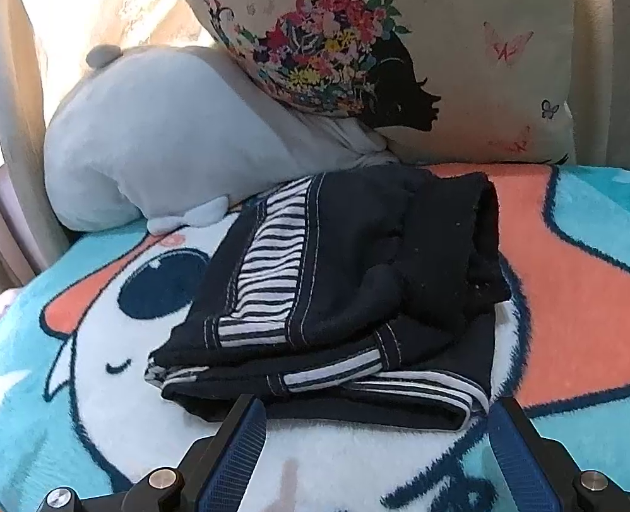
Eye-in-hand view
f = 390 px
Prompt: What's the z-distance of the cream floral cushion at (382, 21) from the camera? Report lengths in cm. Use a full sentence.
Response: The distance between the camera and the cream floral cushion at (382, 21) comes out to 24.6 centimeters.

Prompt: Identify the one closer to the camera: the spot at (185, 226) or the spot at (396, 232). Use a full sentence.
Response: Between the spot at (185, 226) and the spot at (396, 232), the one that comes first in depth is the spot at (396, 232).

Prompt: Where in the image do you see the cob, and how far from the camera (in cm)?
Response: I don't see the cob anywhere in the frame.

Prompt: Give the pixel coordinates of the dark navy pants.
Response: (344, 292)

